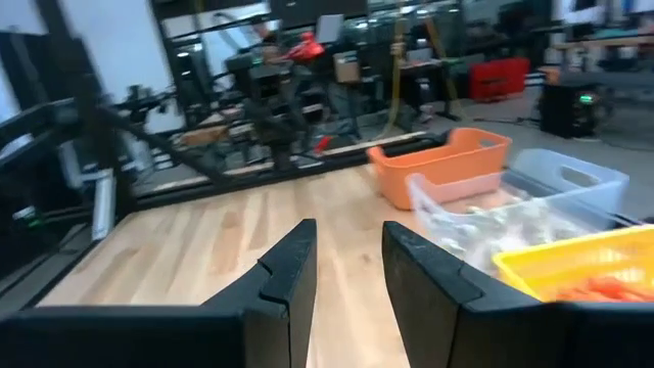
Query: Distance between the spot at (529, 291) and the spot at (188, 123) please
(in m)
Result: 1.91 meters.
Query: What's the distance to the spot at (115, 25) from the camera position (m)?
Result: 2.63 meters.
Query: does the spot at (418, 88) sit closer to the lens than the spot at (207, 173) does
Result: Nope.
